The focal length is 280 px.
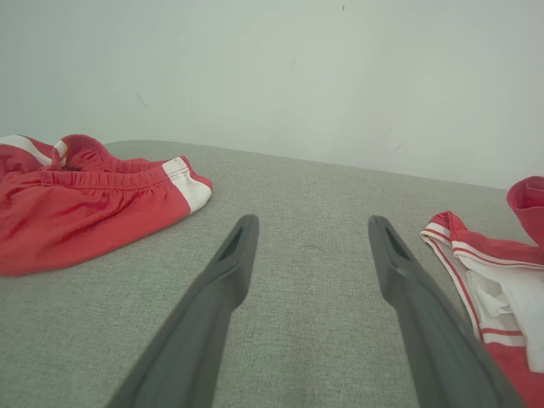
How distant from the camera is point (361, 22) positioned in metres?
0.501

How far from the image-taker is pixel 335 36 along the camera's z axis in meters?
0.518

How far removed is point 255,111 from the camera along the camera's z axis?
60.5 cm

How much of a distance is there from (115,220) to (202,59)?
432mm

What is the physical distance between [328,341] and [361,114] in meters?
0.514

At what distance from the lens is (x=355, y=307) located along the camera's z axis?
207 millimetres

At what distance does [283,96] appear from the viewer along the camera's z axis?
582 millimetres

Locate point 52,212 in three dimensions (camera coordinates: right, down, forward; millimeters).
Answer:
(-190, 7, 252)

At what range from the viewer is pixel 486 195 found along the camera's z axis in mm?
395

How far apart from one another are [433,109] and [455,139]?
0.304 feet

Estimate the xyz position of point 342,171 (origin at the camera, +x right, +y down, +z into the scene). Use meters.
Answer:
(0.113, -0.051, 0.426)

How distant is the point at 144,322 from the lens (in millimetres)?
197

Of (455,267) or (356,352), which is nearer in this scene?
(356,352)

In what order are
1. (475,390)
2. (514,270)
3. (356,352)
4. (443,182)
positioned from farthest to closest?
(443,182) → (514,270) → (356,352) → (475,390)

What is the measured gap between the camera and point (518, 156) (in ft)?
1.881

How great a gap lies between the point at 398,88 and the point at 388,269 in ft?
1.908

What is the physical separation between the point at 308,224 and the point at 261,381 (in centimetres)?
15.8

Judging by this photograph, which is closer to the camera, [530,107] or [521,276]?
[521,276]

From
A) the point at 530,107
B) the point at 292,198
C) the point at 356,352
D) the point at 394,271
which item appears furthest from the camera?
the point at 530,107

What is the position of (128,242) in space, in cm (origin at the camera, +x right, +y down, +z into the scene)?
(-12.7, 3.5, 25.5)

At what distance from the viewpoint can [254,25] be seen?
52.8 centimetres

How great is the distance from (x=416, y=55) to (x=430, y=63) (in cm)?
3.2

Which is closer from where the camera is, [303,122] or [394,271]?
[394,271]
